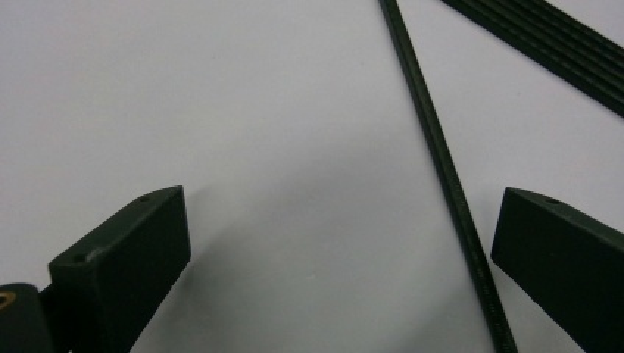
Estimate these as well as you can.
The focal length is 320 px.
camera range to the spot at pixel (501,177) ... 111 millimeters
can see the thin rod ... YES
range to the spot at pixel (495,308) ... 95 millimeters
